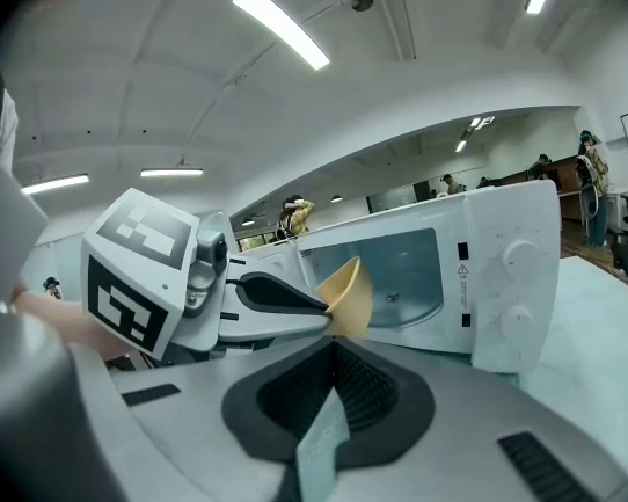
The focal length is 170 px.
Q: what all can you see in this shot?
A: A white microwave, gripper parts, a block with black and white markers, a tan curved object, several people and ceiling lights.
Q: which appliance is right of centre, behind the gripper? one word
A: Microwave
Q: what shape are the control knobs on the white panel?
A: The knobs are round.
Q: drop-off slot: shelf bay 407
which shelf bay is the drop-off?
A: The drop-off is shelf bay 407.
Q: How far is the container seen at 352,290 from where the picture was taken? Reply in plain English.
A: Maybe 0.18 m.
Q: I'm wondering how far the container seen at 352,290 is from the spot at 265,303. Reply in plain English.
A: I get 0.09 m.
